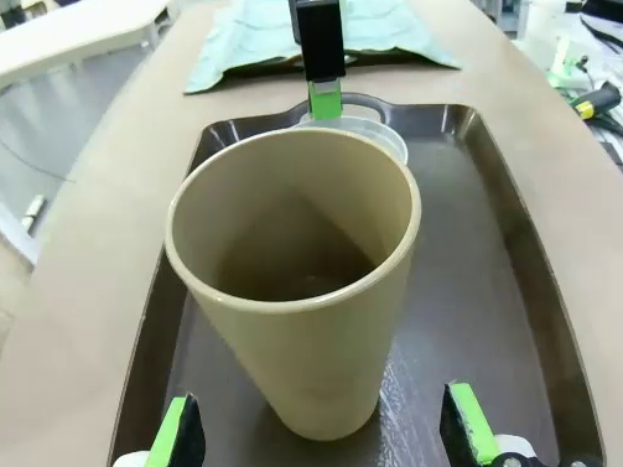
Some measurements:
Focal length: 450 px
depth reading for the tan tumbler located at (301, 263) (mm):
230
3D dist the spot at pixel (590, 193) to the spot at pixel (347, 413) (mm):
325
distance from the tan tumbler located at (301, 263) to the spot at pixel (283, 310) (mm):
108
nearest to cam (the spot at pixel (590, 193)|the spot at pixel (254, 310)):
spot at pixel (254, 310)
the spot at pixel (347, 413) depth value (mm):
207
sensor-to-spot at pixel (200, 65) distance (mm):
642
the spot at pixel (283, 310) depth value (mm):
122
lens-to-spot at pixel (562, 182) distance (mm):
388
